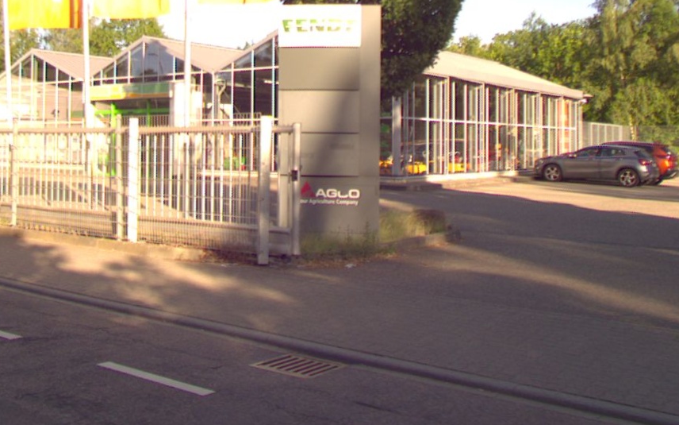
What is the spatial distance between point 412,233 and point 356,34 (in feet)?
9.60

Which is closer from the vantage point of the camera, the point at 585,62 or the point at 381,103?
the point at 381,103

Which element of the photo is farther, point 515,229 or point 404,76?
point 515,229

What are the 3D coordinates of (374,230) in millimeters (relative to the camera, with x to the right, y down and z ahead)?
(473, 238, 11731)

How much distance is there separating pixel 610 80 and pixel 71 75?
36.5m

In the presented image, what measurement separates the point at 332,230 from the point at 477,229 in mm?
3585

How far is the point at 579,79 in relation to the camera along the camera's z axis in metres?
55.2

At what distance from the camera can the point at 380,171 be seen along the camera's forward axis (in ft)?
38.6

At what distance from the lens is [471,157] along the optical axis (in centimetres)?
3077

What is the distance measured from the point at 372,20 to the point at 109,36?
224 feet

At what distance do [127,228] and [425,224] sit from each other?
15.3 feet

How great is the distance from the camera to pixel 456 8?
12.3 meters

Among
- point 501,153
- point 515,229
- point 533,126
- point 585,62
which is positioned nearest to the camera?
point 515,229

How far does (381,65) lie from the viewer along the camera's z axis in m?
11.7

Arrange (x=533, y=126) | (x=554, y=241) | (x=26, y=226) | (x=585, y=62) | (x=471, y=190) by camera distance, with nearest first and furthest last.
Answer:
1. (x=26, y=226)
2. (x=554, y=241)
3. (x=471, y=190)
4. (x=533, y=126)
5. (x=585, y=62)

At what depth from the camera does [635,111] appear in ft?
190

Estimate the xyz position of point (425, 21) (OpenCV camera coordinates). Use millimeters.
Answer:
(1264, -2760, 11863)

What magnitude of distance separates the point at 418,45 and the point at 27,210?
684 centimetres

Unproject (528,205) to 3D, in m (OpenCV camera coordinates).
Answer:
(4.29, -0.22, 19.32)

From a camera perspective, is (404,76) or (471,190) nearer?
(404,76)

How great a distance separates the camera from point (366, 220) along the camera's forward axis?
1151 centimetres

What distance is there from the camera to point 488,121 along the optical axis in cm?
3136

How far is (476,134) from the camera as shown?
30400 mm
